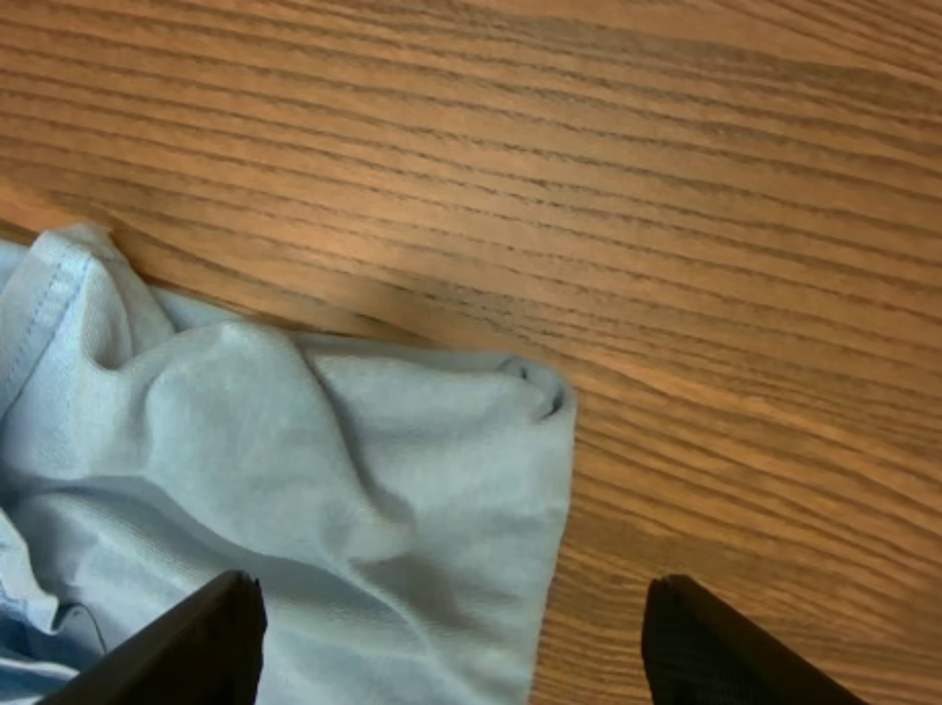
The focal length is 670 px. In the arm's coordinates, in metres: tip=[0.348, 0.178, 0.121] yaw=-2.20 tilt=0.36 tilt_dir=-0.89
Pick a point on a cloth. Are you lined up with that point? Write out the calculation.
Cloth: pixel (86, 442)
Going straight down, the gripper lands at: (419, 458)
Offset right in the image ~ -0.090 m
Offset up in the image ~ 0.006 m
Image right, in the arm's axes = (cos(yaw), sin(yaw)) = (cos(-2.20), sin(-2.20)) = (-0.589, -0.808)
Image up, in the arm's axes = (-sin(yaw), cos(yaw)) = (0.808, -0.589)
Move = offset right * image right + offset up * image up = -0.090 * (-0.589, -0.808) + 0.006 * (0.808, -0.589) = (0.058, 0.069) m
New position = tip + move = (0.348, 0.178) + (0.058, 0.069) = (0.406, 0.247) m
Distance to move = sqrt(0.058**2 + 0.069**2) = 0.090 m
Lined up (within 0.02 m)? 0.090 >= 0.02, so no
